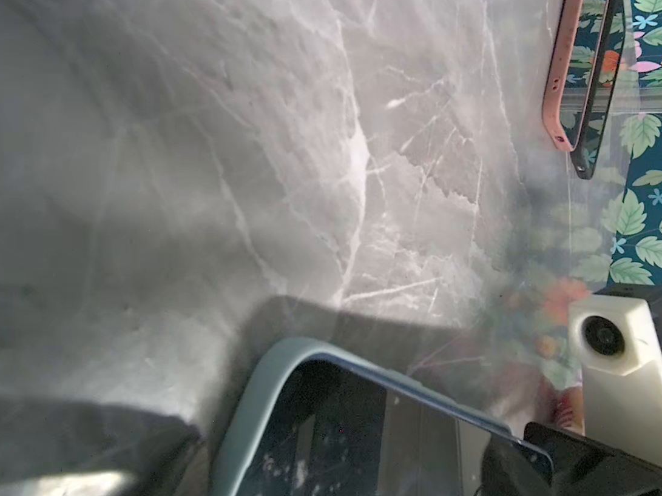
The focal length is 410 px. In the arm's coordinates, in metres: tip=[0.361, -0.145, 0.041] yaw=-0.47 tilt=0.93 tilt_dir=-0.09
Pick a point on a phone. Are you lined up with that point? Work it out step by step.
Phone: at (573, 68)
Where the gripper would land if lowered straight down: (295, 434)
Gap right in the image ~ 0.272 m
Gap up in the image ~ 0.124 m
Image right, in the arm's axes = (cos(yaw), sin(yaw)) = (cos(-0.47), sin(-0.47)) = (0.892, -0.453)
Image up, in the arm's axes = (-sin(yaw), cos(yaw)) = (0.453, 0.892)
Move = gap right * image right + gap up * image up = 0.272 * (0.892, -0.453) + 0.124 * (0.453, 0.892) = (0.299, -0.013) m
Goal = tip + move = (0.361, -0.145) + (0.299, -0.013) = (0.660, -0.158) m
Distance to move = sqrt(0.299**2 + (-0.013)**2) = 0.299 m
Lined up (within 0.02 m)? 0.299 >= 0.02, so no
